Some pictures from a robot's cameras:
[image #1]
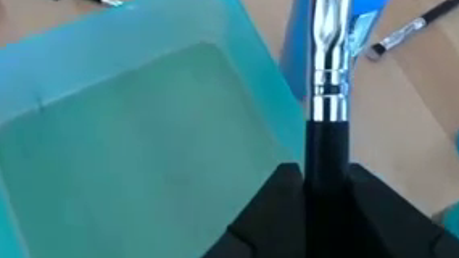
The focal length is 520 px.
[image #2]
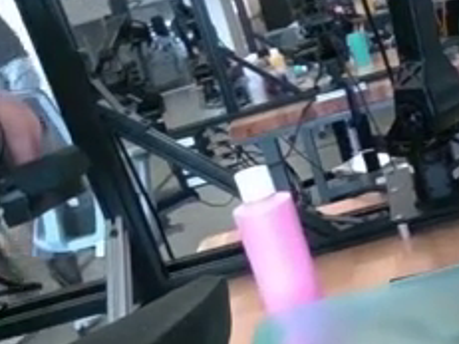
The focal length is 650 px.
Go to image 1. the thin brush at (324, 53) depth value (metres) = 0.089
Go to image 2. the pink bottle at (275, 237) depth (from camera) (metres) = 0.516
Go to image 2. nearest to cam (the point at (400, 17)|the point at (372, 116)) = point at (400, 17)
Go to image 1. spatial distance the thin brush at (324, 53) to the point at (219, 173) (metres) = 0.265
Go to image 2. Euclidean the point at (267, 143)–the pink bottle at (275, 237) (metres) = 1.552
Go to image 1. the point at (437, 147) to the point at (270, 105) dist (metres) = 0.121
